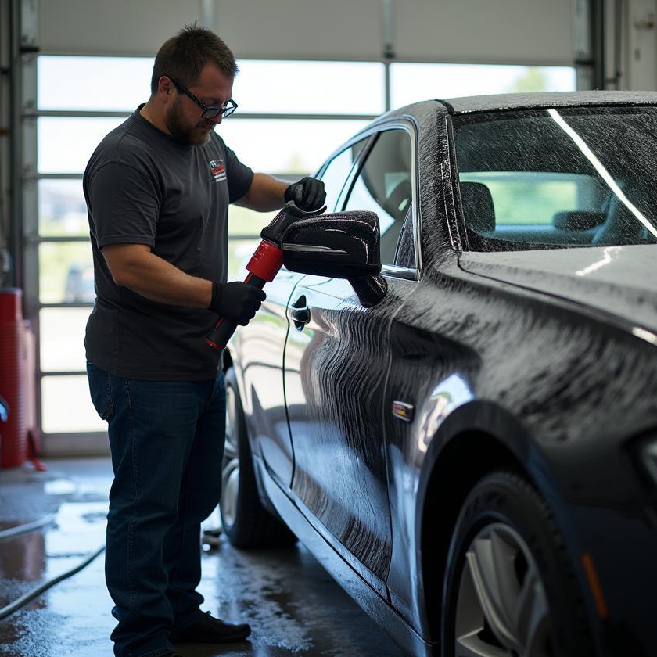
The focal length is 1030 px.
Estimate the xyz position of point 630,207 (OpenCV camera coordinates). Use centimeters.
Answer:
(67, -27, 228)

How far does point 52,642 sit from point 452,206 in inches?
76.7

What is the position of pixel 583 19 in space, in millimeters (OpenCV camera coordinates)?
(2119, -2573, 8634)

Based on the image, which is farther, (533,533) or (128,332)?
(128,332)

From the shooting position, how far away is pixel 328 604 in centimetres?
358

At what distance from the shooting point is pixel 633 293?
60.2 inches

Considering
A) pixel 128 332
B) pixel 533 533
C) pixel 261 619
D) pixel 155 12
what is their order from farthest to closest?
pixel 155 12 > pixel 261 619 > pixel 128 332 > pixel 533 533

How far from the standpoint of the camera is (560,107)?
8.55 feet

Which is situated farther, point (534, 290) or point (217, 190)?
point (217, 190)

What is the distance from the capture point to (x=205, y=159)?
3.03m

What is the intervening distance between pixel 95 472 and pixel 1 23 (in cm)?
351

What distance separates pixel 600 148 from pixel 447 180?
0.39 metres

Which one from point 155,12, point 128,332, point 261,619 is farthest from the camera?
point 155,12

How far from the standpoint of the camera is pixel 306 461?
113 inches

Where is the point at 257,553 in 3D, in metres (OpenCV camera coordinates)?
(-0.30, 0.94, 4.32)

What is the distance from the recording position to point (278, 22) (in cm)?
820

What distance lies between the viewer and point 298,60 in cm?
823

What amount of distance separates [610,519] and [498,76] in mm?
7669

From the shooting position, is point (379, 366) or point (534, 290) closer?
point (534, 290)

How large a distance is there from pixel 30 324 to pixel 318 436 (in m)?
5.82

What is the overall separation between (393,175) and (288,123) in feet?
18.4

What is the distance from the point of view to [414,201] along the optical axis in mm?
2415

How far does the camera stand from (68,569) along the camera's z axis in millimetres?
4130
